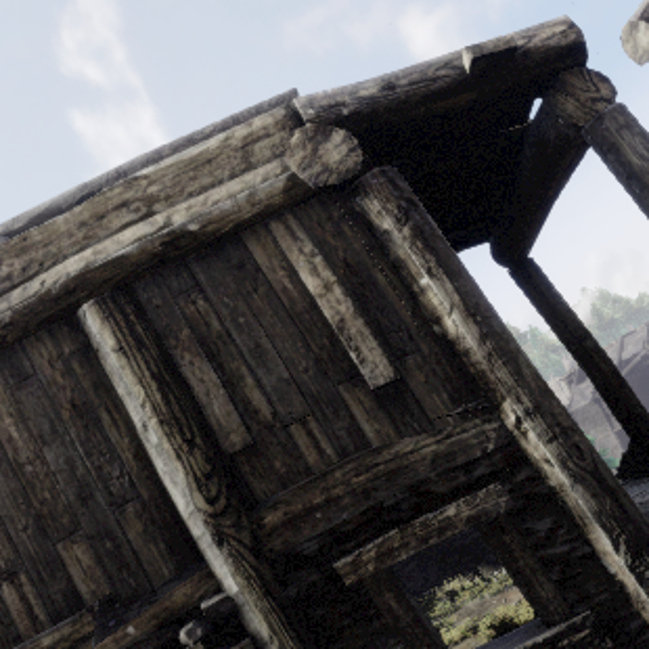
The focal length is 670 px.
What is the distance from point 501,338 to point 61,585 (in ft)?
12.4

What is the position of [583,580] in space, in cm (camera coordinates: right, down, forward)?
(192, 191, 459)

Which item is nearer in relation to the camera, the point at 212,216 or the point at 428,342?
the point at 428,342

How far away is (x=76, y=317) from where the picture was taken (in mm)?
5716

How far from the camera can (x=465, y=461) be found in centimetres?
489

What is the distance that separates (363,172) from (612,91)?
2.27 m

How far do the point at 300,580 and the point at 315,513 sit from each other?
20.0 inches

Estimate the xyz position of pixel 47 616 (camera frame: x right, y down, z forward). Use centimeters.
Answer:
(-201, 219, 523)

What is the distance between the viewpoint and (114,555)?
17.3 feet

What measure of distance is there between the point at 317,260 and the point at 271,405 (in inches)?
47.0

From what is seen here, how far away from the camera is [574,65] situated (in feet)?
18.6

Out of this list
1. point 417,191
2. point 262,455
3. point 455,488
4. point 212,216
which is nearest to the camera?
point 455,488

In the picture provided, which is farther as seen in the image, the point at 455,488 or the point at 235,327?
the point at 235,327

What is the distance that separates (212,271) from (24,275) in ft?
4.93

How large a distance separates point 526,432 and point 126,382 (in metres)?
3.07

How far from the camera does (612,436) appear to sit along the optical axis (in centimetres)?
4765

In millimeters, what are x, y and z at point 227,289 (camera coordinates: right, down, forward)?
(-726, -254, 5592)

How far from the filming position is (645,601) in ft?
14.5

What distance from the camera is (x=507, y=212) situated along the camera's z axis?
321 inches

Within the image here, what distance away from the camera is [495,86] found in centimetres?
565

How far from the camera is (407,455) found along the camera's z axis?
498cm

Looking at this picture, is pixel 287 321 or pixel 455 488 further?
pixel 287 321

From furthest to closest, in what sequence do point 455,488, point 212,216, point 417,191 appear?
point 417,191 > point 212,216 > point 455,488
